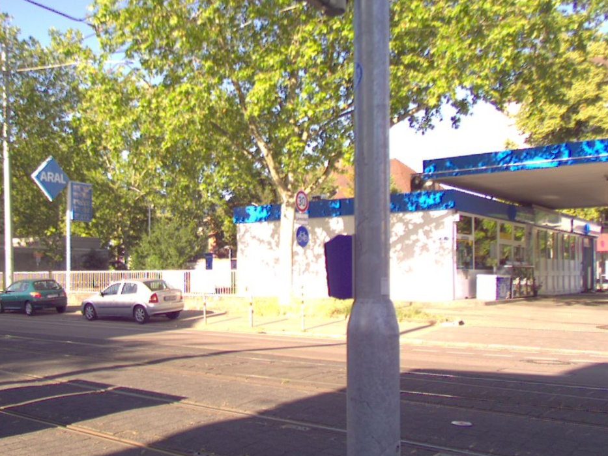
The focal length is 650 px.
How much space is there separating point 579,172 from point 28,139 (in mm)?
24333

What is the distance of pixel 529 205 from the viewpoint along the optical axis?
3494 cm

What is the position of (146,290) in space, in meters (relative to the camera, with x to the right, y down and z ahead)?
(-5.12, 1.98, 20.69)

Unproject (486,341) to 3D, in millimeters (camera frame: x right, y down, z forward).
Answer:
(4081, 2530, 15610)

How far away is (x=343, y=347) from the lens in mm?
13674

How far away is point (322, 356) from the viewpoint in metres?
11.3

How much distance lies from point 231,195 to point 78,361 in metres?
54.9

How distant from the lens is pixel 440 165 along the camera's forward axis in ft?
78.9

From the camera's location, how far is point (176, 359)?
1008cm

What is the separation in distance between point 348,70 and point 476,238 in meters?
24.7

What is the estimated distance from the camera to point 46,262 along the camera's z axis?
51.4 m

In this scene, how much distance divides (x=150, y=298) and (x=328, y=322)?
18.5 ft

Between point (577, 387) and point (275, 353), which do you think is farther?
point (275, 353)

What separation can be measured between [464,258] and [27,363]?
720 inches

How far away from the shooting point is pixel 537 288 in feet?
94.4

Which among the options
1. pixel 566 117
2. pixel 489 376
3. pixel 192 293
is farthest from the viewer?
pixel 566 117

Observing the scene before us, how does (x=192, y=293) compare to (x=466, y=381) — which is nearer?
(x=466, y=381)

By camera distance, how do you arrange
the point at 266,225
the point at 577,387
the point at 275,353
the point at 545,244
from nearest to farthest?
the point at 577,387 < the point at 275,353 < the point at 266,225 < the point at 545,244

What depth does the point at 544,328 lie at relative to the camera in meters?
17.6

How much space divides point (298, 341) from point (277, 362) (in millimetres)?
5170

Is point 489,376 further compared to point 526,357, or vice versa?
point 526,357

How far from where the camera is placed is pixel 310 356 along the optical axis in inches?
445

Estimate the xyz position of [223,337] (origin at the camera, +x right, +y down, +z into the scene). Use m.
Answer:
(-2.00, 2.62, 15.82)
